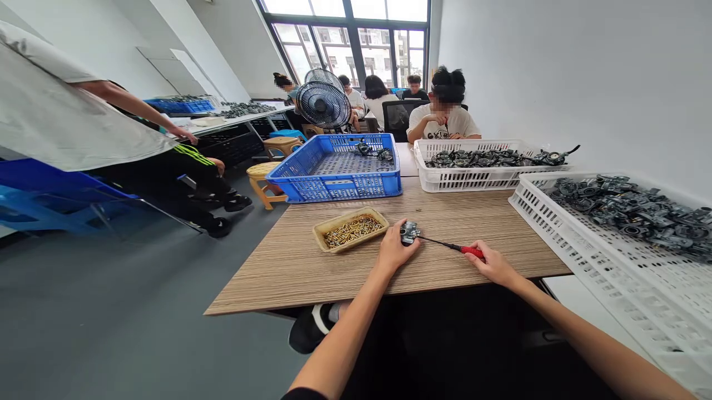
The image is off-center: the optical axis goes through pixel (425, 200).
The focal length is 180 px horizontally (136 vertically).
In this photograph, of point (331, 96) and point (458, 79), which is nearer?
point (458, 79)

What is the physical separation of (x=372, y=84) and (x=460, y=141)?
4.550ft

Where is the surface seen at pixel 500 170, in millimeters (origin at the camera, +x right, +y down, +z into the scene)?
(282, -149, 663)

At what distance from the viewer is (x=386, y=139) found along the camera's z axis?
1.000 meters

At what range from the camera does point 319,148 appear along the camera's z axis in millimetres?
957

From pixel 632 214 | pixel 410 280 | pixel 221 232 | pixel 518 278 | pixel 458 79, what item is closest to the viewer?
pixel 518 278

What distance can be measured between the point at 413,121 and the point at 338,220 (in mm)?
1028

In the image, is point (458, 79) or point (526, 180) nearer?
point (526, 180)

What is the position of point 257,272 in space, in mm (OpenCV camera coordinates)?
(-391, 224, 414)

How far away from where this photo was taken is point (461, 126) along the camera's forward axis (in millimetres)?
1269

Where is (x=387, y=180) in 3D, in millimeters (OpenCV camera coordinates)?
(-131, -94, 624)

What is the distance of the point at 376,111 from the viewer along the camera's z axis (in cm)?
187.6

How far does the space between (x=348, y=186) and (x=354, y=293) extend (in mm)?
422

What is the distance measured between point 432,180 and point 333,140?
72.7cm

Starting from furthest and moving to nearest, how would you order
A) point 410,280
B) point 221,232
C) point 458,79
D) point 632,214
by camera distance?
point 221,232 > point 458,79 > point 632,214 > point 410,280

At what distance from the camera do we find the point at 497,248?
48.1 centimetres

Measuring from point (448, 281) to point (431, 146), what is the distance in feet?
2.698

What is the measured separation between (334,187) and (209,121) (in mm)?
2123

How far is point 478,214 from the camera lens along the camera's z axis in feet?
2.109

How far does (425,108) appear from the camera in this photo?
1.168m

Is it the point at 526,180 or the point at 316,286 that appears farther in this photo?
the point at 526,180

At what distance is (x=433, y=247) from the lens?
480 mm

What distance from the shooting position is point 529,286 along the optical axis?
0.352m
